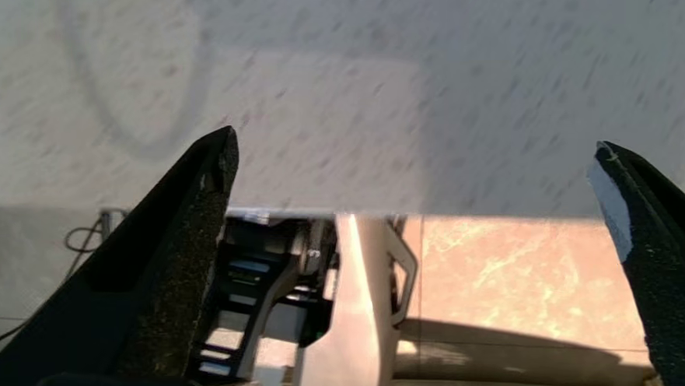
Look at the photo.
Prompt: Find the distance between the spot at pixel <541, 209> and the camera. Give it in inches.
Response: 7.0

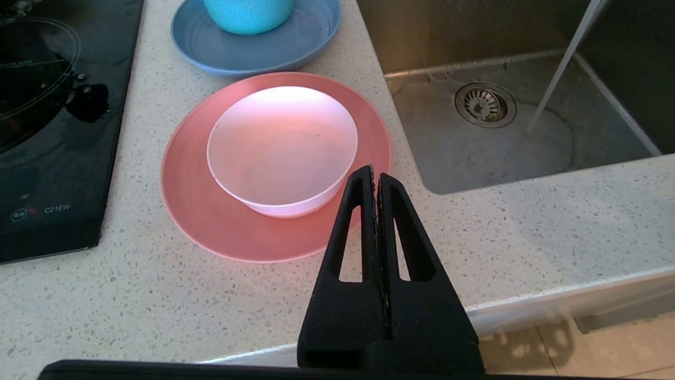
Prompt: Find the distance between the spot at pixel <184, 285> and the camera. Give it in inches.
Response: 11.3

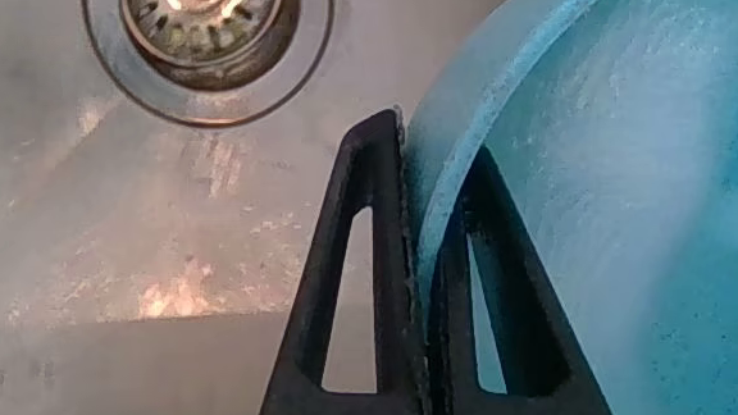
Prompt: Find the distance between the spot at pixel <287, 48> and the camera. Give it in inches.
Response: 16.2

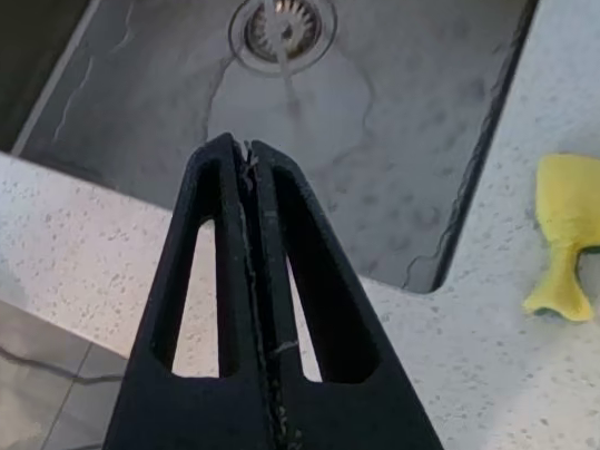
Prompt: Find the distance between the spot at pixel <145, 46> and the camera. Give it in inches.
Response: 32.1

